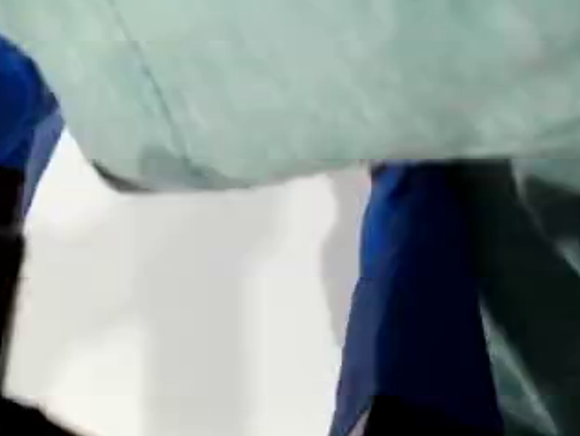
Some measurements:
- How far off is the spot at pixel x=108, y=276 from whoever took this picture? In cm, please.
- 23 cm.
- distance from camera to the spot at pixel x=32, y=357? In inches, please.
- 10 in.
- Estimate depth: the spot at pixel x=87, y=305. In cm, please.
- 24 cm.
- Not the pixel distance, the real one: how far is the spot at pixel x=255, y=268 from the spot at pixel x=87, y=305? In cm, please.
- 7 cm.
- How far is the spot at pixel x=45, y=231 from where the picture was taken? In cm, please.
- 26 cm.
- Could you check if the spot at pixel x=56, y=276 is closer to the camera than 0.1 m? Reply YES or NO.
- NO.
